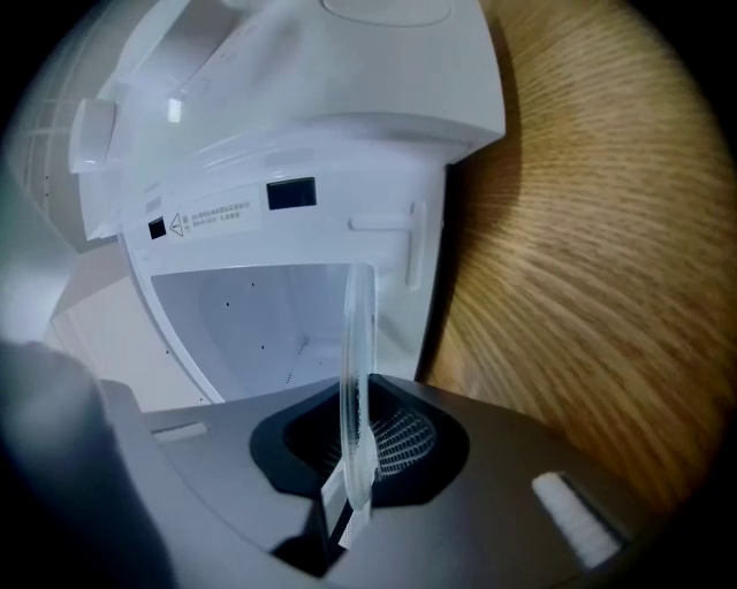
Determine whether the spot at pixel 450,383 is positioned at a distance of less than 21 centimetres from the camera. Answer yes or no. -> Yes.
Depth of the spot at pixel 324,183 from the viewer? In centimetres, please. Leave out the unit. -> 6.4
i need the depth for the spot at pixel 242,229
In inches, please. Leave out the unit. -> 2.8
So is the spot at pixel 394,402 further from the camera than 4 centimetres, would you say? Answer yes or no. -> Yes.
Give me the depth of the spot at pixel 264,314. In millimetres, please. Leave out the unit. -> 288
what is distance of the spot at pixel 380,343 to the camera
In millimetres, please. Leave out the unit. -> 105
